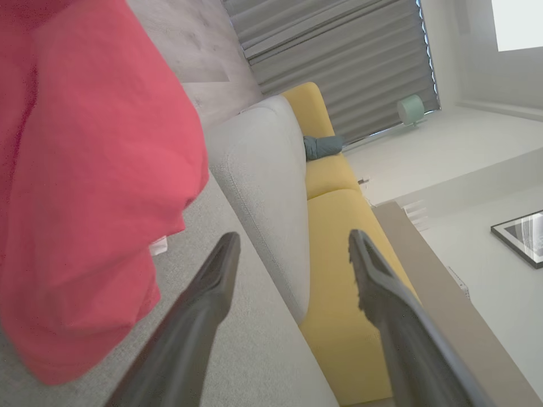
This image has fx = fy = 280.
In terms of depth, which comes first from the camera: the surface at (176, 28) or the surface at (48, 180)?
the surface at (48, 180)
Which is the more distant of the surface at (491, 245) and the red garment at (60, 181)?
the surface at (491, 245)
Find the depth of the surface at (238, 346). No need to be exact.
approx. 0.31 metres
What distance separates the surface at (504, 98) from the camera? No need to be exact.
approx. 2.59 metres
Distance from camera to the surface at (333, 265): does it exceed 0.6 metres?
yes
